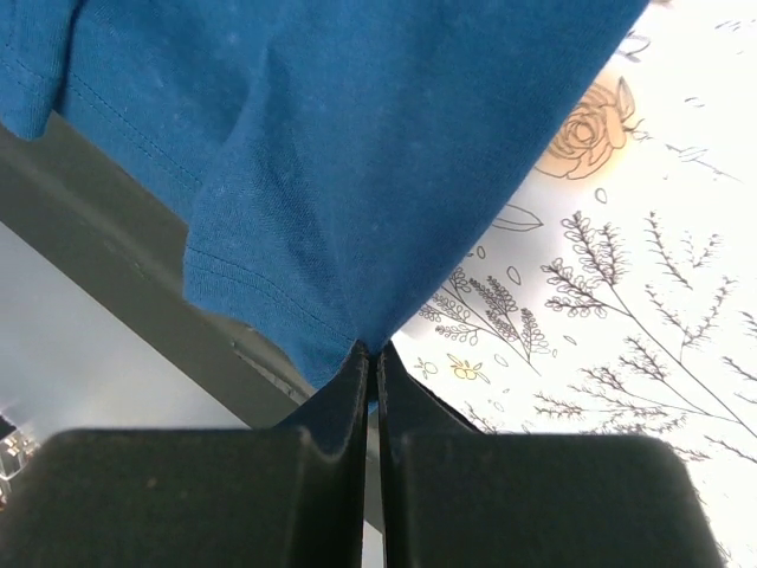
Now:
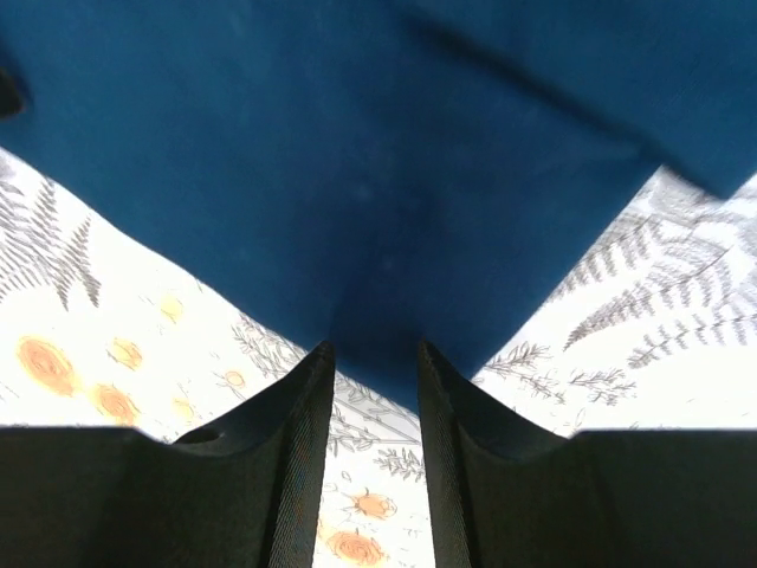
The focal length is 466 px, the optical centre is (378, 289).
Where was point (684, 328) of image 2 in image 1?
out of view
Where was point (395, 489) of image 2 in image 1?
out of view
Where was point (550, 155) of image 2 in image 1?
out of view
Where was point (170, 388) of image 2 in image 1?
out of view
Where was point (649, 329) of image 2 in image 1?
out of view
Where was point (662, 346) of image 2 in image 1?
out of view
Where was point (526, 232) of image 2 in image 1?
out of view
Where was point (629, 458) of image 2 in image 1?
on the gripper
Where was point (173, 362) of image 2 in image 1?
out of view
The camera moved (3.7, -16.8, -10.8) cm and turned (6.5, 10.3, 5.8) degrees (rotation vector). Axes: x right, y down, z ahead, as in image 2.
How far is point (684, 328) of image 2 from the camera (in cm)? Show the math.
In image 1: out of view, so can't triangulate
Estimated depth ~ 14.8 cm
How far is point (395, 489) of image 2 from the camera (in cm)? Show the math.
In image 1: out of view, so can't triangulate
Estimated depth ~ 21.4 cm
